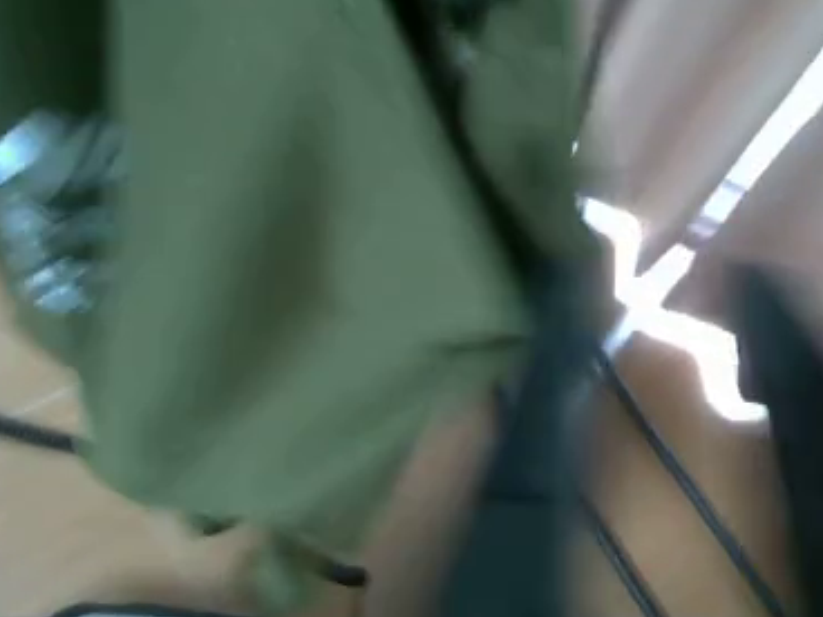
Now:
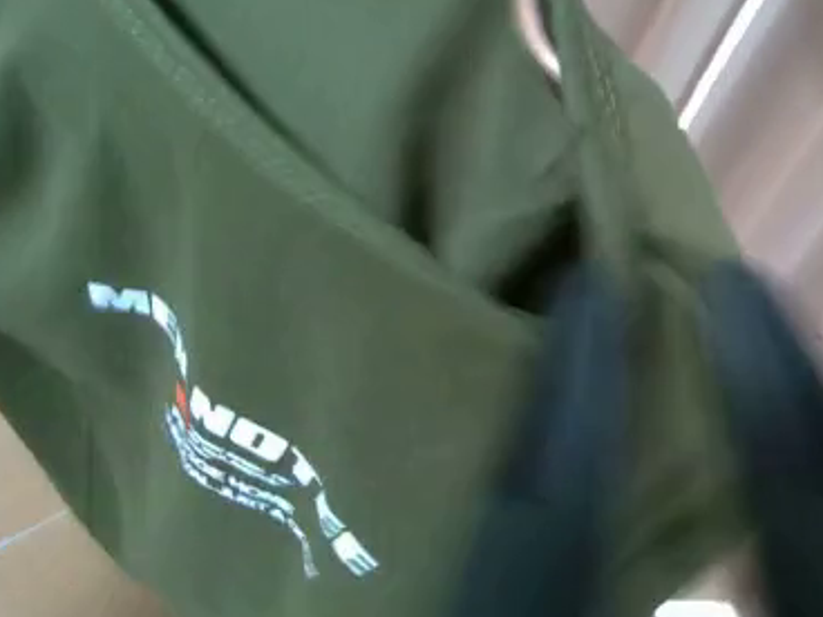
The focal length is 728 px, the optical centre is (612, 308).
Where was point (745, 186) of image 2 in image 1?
out of view
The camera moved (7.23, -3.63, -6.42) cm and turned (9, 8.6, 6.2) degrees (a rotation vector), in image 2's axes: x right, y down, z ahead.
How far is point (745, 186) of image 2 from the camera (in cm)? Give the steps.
Match in image 1: out of view, so can't triangulate
Depth ≈ 73.1 cm
